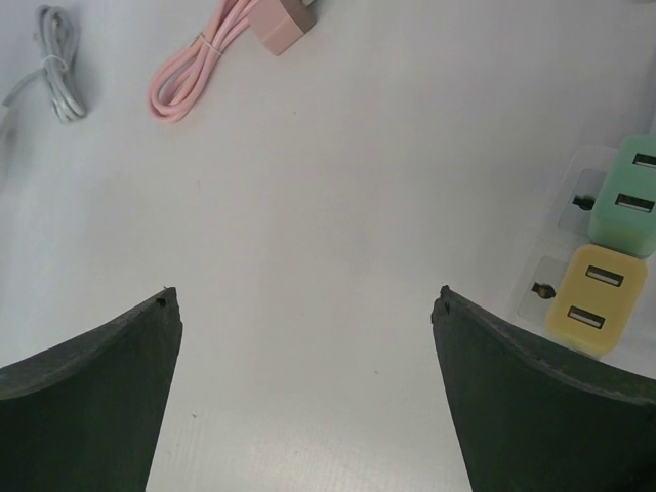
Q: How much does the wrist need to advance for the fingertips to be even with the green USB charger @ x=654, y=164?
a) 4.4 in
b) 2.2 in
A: b
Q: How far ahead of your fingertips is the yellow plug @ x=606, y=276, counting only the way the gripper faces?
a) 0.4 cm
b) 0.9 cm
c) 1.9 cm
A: c
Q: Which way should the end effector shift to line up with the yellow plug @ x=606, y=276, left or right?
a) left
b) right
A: b
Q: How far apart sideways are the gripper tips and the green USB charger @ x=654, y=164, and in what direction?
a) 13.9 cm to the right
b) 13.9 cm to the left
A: a
